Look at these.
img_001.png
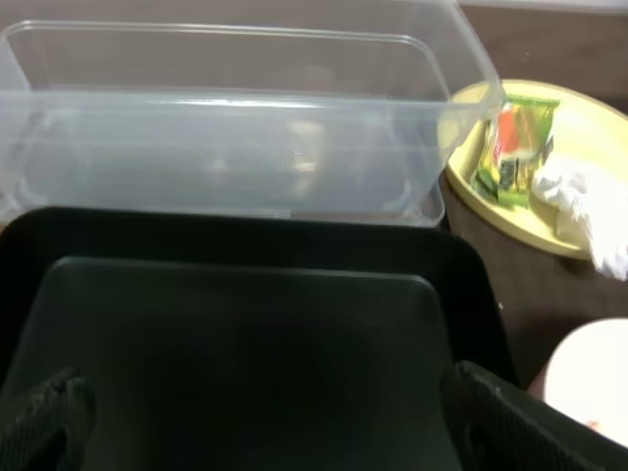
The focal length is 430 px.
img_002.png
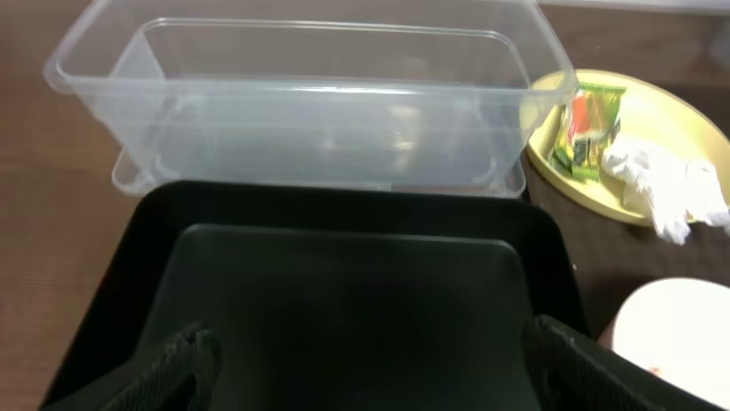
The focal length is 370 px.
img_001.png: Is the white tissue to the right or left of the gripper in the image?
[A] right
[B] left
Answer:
[A]
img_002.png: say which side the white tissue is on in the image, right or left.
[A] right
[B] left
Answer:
[A]
